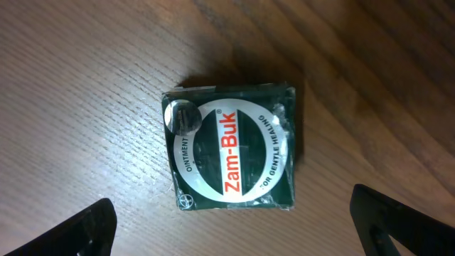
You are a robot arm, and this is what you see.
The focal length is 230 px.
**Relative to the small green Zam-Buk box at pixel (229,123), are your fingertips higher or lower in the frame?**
Lower.

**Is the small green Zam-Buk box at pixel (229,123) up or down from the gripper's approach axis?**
up

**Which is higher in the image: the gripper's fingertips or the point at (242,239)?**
The gripper's fingertips.

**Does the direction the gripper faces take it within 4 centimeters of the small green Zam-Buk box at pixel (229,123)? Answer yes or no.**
Yes.

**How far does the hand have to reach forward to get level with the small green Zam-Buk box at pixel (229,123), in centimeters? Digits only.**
3

